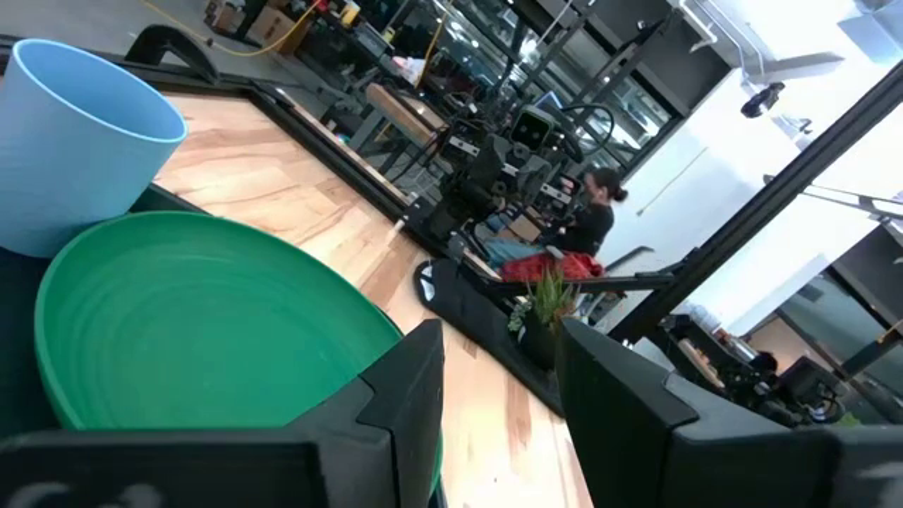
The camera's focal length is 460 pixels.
1. Work out how much the end effector should move sideways and vertically to point at the cup at (92, 127).
A) left: 18.8 cm; down: 4.0 cm
B) right: 18.8 cm; up: 4.0 cm
C) left: 18.8 cm; up: 4.0 cm
D) right: 18.8 cm; down: 4.0 cm
C)
2. Depth of the cup at (92, 127) from the viewer?
A) 12.7 cm
B) 22.0 cm
C) 7.3 cm
B)
